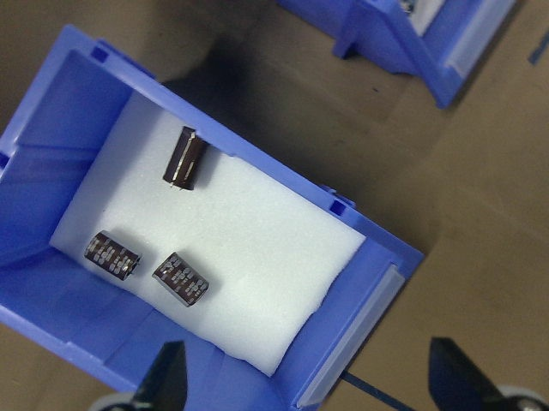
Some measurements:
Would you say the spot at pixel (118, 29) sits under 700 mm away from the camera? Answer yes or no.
Yes
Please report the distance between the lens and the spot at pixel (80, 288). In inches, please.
14.4 in.
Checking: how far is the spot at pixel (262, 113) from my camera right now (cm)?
The camera is 40.4 cm from the spot at pixel (262, 113).
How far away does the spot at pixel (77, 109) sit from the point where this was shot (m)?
Its depth is about 0.314 m.
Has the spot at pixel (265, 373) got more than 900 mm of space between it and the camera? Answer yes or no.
No
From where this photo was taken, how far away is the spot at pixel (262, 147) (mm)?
The spot at pixel (262, 147) sits about 409 mm away.
